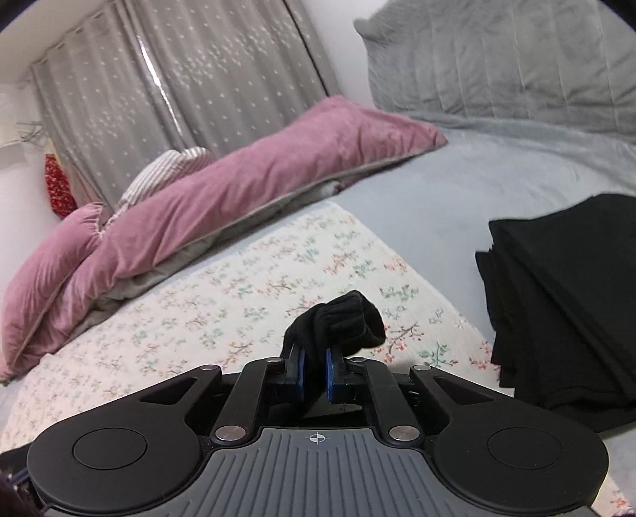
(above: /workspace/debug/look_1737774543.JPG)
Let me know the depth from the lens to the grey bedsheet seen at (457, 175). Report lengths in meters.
0.525 m, roughly.
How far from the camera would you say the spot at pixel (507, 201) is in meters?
Roughly 0.392 m from the viewpoint.
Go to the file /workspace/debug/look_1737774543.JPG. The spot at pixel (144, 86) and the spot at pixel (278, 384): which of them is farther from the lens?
It would be the spot at pixel (144, 86).
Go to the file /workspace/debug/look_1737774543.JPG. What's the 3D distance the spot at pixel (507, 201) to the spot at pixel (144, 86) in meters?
About 2.316 m apart.
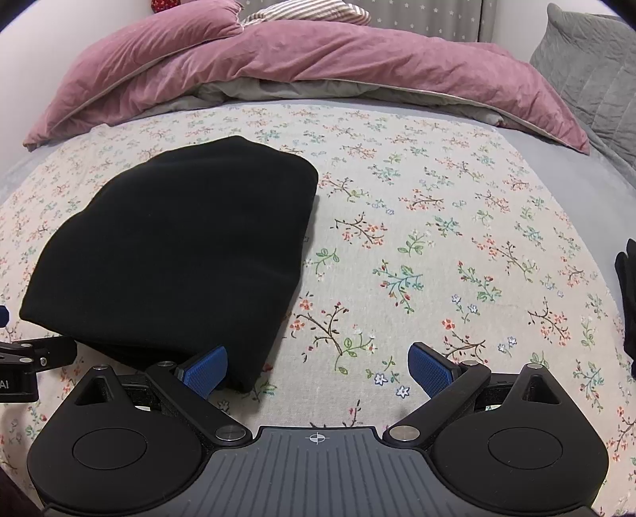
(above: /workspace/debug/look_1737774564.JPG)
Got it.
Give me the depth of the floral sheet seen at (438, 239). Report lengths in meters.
Its depth is about 0.273 m.
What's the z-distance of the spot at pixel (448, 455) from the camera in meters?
Around 0.048 m.
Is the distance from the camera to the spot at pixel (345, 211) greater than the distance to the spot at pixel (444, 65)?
No
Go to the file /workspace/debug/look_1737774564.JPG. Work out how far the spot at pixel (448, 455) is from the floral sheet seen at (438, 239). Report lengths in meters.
Roughly 0.252 m in a straight line.
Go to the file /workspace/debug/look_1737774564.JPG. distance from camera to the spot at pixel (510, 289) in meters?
Roughly 0.231 m.
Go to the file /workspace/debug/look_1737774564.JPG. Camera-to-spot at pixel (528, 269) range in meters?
Estimated at 0.250 m.
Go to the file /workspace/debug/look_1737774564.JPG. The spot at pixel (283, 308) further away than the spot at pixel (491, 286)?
No
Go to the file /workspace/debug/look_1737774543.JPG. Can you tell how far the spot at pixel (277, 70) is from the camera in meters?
Estimated at 1.777 m.
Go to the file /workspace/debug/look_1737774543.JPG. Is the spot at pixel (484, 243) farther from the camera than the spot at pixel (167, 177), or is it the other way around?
That would be the spot at pixel (167, 177).
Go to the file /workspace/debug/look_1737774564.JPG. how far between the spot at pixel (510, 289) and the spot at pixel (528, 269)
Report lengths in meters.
About 0.046 m apart.
